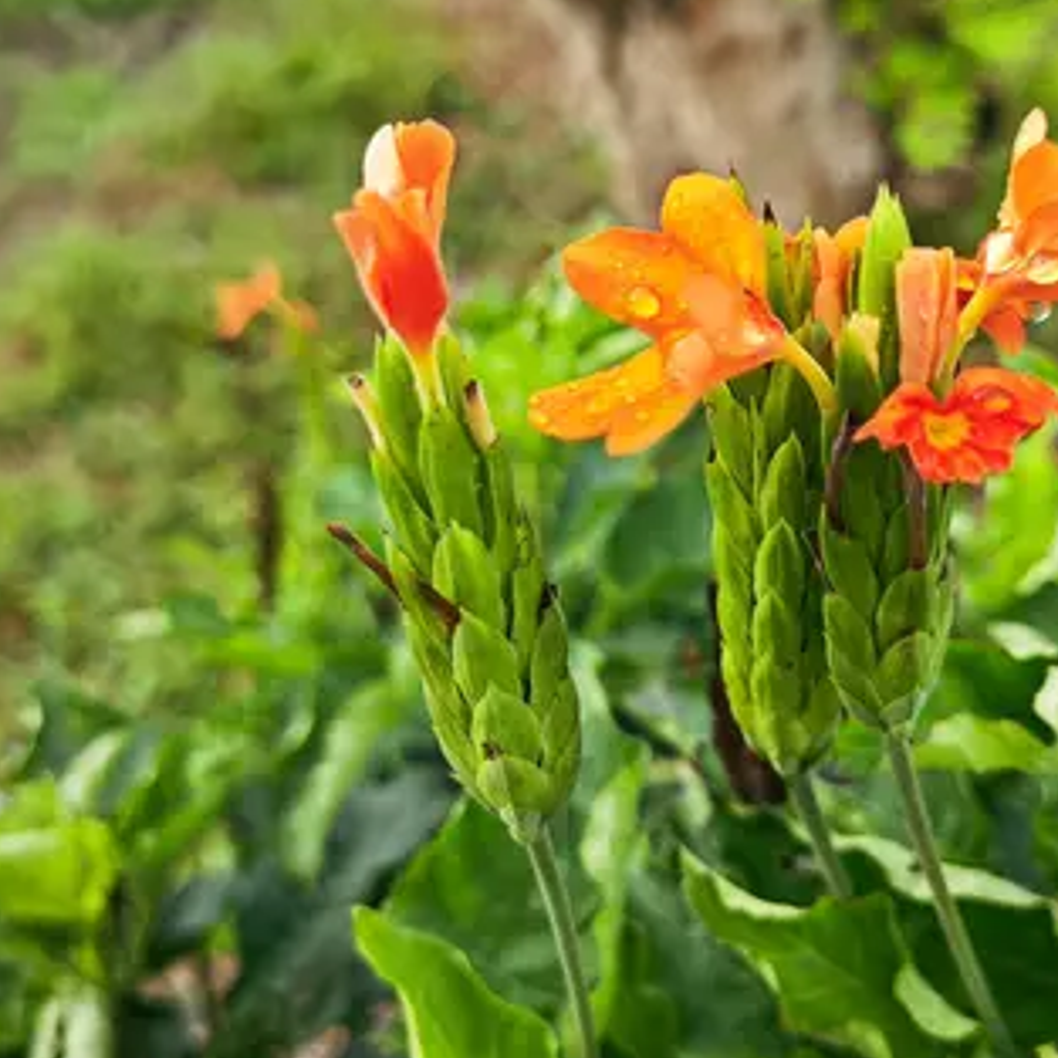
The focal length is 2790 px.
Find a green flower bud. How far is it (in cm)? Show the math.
Location: (471, 586)
Edge pixels: (397, 343), (532, 812)
Size in pixels = √((532 - 397)² + (812 - 343)²) = 488 px
Physical size ≈ 5.1 cm
Depth = focal length · physical size / size in pixels = 2790 · 5.1 / 488 = 29.2 cm
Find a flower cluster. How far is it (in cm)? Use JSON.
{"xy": [924, 322], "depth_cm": 28.2}
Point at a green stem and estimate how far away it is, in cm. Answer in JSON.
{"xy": [586, 1056], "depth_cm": 33.6}
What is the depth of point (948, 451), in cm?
27.5
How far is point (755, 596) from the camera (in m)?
0.303
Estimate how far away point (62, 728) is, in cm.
47.3
